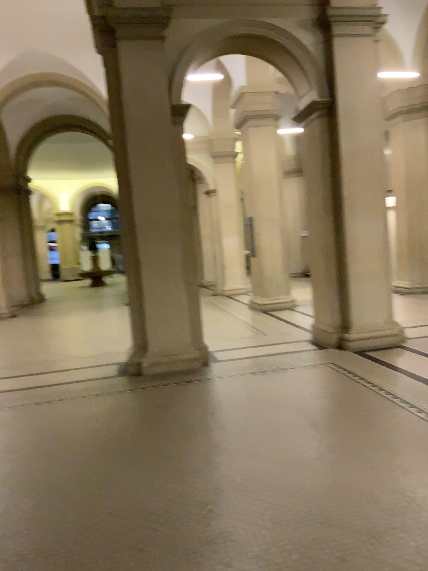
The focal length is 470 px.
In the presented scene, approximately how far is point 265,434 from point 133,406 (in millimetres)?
1496

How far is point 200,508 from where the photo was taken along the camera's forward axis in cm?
269

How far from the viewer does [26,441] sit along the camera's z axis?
3.92 m

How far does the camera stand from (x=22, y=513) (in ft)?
9.19

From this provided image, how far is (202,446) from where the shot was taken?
353 cm

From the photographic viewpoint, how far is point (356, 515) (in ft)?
8.17

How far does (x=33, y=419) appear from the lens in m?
4.45

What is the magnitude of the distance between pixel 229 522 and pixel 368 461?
3.48 feet

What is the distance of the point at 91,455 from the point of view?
139 inches

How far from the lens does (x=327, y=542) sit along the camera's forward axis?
2.29m

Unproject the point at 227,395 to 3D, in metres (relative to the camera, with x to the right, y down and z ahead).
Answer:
(0.14, 1.14, 4.70)

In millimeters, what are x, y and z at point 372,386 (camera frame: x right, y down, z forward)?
(1540, 1031, 4594)

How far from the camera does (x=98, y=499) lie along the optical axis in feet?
9.42

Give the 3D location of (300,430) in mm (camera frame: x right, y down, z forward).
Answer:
(678, 1166, 3664)
